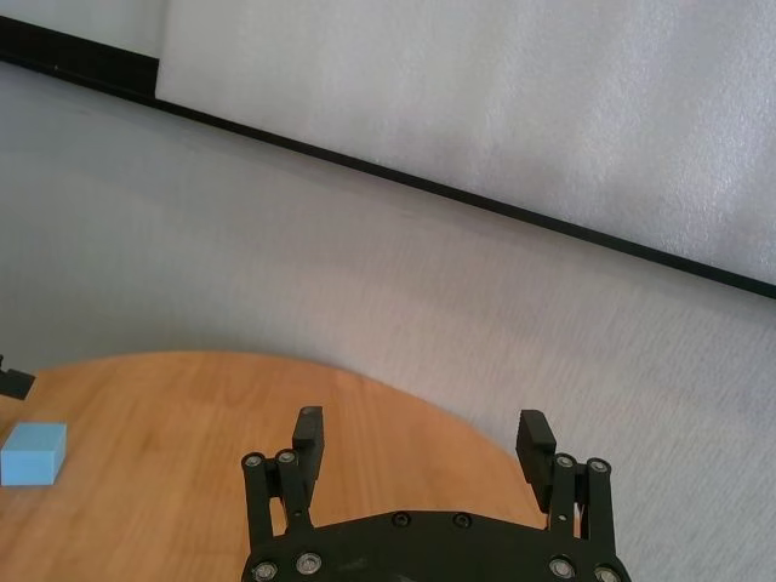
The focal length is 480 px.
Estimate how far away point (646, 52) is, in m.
0.40
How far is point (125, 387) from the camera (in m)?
0.46
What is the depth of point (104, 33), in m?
0.57
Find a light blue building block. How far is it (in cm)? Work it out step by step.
Position in the image: (33, 449)
Opposite edges: (33, 423), (33, 484)
Apparent size = 484 - 423 = 61 px
Physical size ≈ 4.1 cm
Depth = focal length × physical size / apparent size = 480 × 4.1 / 61 = 32.3 cm
